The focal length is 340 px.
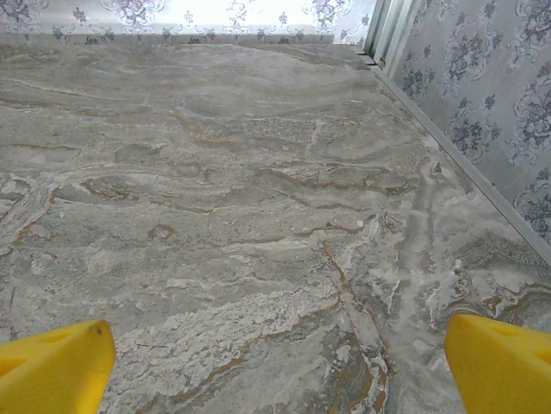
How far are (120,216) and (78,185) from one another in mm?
41

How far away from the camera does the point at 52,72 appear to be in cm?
30.7

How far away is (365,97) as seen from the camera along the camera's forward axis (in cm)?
33.3

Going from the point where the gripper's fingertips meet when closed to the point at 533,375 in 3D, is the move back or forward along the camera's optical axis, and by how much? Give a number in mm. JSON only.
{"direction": "back", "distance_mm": 29}

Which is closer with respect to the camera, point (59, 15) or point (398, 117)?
point (398, 117)

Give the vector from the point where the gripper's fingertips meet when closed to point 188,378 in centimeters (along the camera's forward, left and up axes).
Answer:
(5.4, 4.0, -4.0)

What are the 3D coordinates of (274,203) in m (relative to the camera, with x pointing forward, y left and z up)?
(0.224, 0.002, 0.002)

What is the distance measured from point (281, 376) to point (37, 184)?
191 mm

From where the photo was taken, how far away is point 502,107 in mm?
322

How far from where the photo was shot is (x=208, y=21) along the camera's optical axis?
40.2 centimetres

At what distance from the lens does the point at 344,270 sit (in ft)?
0.636

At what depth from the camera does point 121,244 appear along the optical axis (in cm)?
19.0

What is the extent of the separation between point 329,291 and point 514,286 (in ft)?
0.373

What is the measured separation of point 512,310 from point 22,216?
0.944 feet

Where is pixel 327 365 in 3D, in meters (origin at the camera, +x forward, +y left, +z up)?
(0.157, -0.024, -0.074)

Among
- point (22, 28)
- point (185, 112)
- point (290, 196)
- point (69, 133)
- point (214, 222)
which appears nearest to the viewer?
point (214, 222)

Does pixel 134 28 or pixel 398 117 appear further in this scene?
pixel 134 28

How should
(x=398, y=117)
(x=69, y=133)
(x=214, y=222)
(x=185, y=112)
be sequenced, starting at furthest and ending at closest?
(x=398, y=117) → (x=185, y=112) → (x=69, y=133) → (x=214, y=222)

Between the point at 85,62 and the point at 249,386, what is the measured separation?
332 millimetres

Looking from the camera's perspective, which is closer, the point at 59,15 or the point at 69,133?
the point at 69,133

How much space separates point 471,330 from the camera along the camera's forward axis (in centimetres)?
8.3

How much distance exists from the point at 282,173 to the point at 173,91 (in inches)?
5.55

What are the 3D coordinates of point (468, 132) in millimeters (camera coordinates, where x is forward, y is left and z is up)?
(362, -209, 81)

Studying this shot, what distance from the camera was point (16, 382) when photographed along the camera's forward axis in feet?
0.205

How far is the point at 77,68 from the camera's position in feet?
1.035

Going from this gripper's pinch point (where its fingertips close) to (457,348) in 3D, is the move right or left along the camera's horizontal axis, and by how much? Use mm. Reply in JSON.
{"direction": "right", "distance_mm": 48}

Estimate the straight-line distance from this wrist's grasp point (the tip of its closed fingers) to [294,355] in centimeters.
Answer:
7.4
